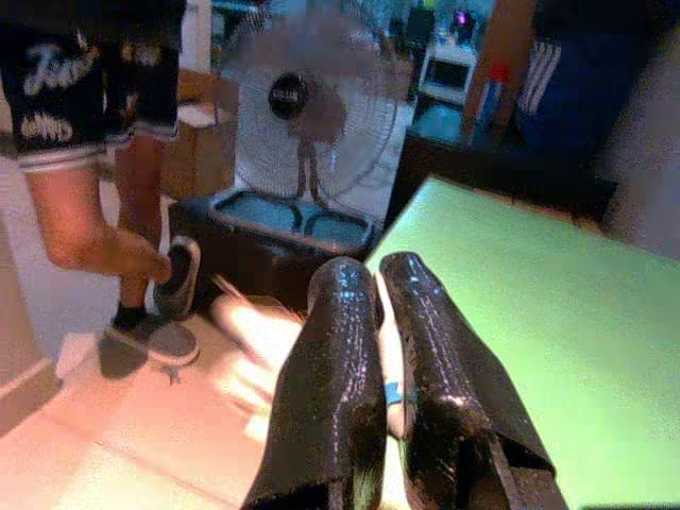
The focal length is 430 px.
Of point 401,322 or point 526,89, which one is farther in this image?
point 526,89

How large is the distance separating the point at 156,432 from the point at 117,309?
320 millimetres

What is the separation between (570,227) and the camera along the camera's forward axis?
0.715 m

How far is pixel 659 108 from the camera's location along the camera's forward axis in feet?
2.980

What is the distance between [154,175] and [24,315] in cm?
35.6

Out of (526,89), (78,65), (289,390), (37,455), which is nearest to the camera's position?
(289,390)

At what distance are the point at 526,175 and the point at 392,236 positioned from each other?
0.612m

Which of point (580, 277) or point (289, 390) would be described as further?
point (580, 277)

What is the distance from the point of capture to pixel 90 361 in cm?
95.9

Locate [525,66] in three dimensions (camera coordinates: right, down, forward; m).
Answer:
(0.522, -0.522, 1.206)

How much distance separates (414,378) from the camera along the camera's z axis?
65mm

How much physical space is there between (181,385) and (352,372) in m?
0.996

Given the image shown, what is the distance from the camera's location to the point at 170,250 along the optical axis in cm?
101.6

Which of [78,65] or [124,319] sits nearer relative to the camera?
[78,65]

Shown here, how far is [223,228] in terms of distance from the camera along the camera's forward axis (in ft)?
3.176

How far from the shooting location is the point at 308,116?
2.878ft

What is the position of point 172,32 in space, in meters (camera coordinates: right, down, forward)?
(-0.282, -0.366, 0.713)

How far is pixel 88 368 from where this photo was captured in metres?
0.946

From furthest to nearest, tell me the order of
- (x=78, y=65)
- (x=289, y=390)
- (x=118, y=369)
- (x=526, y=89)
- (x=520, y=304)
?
(x=526, y=89)
(x=118, y=369)
(x=78, y=65)
(x=520, y=304)
(x=289, y=390)

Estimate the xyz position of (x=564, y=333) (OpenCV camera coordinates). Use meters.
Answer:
(0.239, 0.088, 0.456)

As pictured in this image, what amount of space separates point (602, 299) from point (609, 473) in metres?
0.279

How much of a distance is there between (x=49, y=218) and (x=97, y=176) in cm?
9.6

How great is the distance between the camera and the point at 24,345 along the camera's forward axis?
82.3cm
